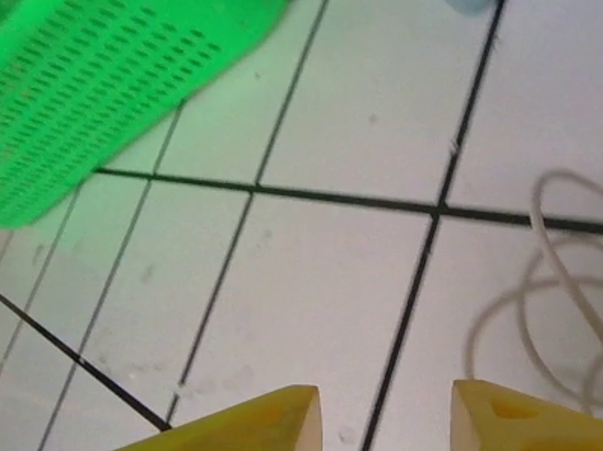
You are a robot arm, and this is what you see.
Image-frame vertical shift to point the gripper at the green basket @ (38, 53) = Up
TCP to the green basket @ (38, 53) along tool axis = 19 centimetres
lateral gap from the gripper to the green basket @ (38, 53) = Left 15 centimetres
